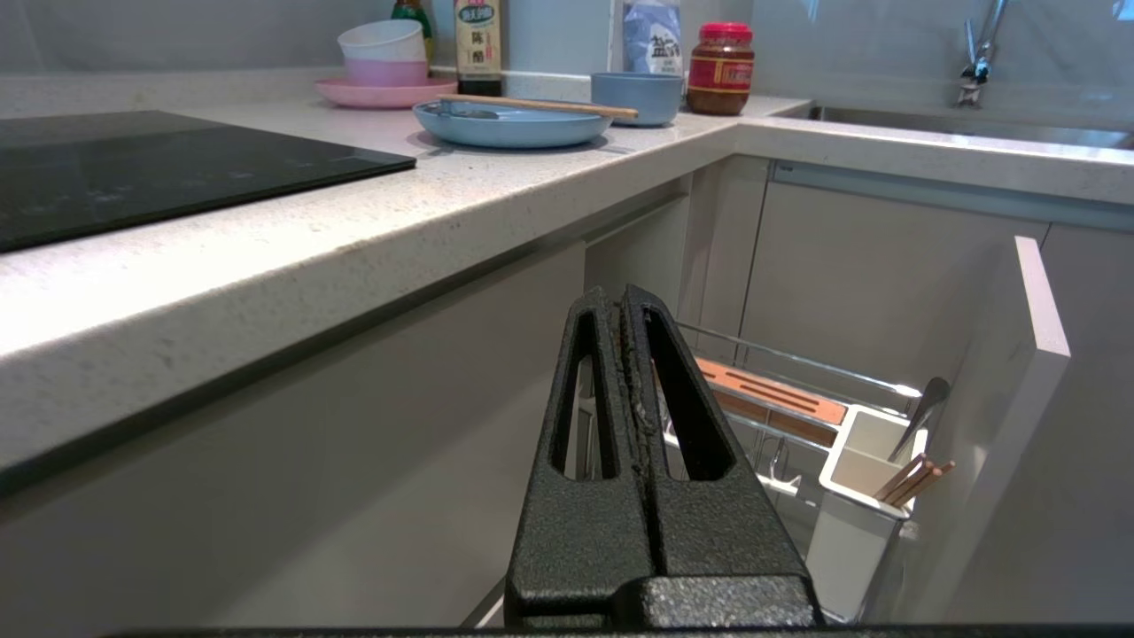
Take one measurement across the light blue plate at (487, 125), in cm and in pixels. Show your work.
Actual size ≈ 16.3 cm
Opposite edges: (417, 118), (596, 136)
Apparent size = sqrt((596 - 417)^2 + (136 - 118)^2) = 180 px
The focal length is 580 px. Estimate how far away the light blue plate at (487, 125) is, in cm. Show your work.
Depth = focal length * actual size / apparent size = 580 * 16.3 / 180 = 52.5 cm
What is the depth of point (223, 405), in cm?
28.2
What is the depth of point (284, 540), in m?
0.339
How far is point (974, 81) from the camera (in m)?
1.001
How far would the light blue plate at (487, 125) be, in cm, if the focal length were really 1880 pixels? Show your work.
Depth = focal length * actual size / apparent size = 1880 * 16.3 / 180 = 170.2 cm
